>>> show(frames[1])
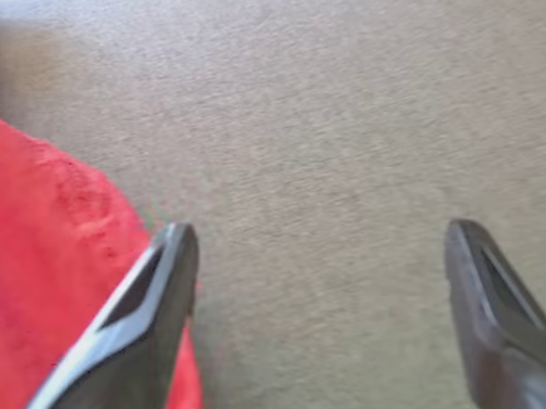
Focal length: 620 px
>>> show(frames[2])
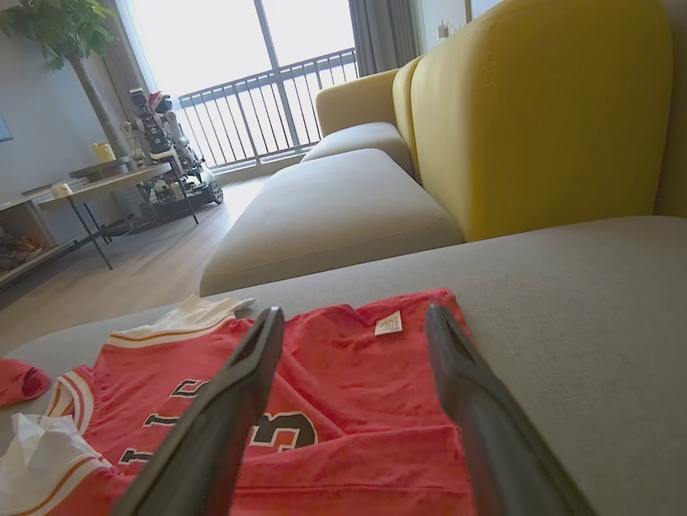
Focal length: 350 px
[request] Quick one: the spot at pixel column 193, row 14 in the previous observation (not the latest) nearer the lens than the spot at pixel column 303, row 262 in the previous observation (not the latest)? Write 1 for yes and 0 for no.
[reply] 0
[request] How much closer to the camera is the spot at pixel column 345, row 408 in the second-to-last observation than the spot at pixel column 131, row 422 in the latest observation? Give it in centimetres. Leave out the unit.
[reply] 14.2
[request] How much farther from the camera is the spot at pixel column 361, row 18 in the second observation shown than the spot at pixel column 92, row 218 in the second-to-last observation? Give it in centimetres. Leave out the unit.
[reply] 296.8
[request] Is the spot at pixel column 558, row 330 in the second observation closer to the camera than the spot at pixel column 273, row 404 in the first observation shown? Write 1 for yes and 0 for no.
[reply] 0
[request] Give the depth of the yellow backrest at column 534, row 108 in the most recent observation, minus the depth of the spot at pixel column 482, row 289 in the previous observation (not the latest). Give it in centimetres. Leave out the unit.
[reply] 45.0
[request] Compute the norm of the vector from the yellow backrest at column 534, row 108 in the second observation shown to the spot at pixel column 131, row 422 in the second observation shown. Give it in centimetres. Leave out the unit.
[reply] 64.4
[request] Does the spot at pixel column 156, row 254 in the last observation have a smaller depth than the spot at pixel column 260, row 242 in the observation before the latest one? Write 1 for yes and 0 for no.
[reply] 0
